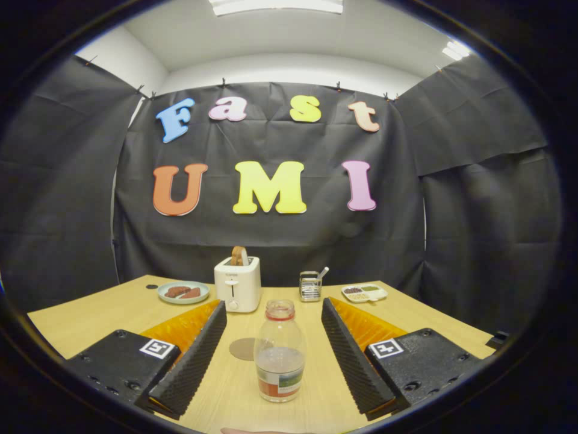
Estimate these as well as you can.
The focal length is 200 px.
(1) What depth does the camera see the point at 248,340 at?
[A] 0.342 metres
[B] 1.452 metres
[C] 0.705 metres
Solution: A
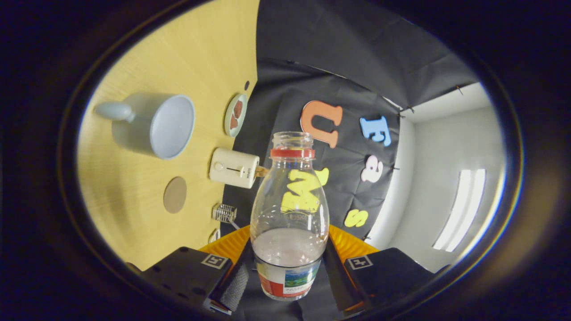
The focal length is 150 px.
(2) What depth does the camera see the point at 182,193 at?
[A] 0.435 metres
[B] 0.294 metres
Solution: B
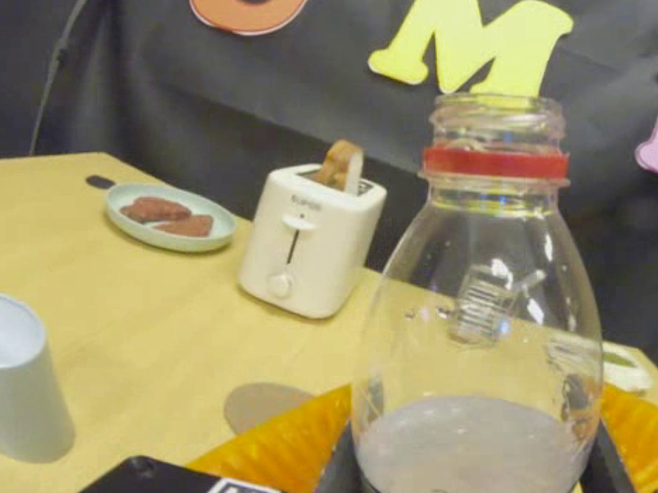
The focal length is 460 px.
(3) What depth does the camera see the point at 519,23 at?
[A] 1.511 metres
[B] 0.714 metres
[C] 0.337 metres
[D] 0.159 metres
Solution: B
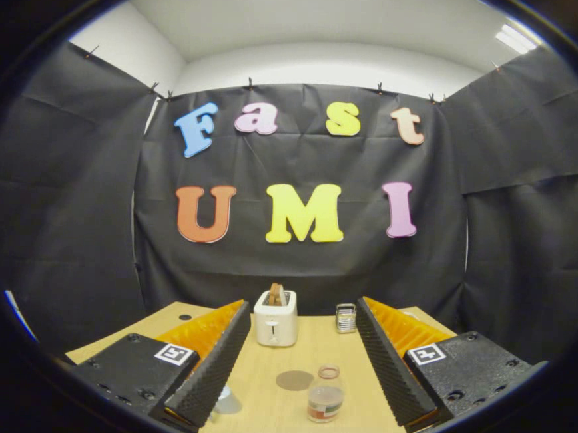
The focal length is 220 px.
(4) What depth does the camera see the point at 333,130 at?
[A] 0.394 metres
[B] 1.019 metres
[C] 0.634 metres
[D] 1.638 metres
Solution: B
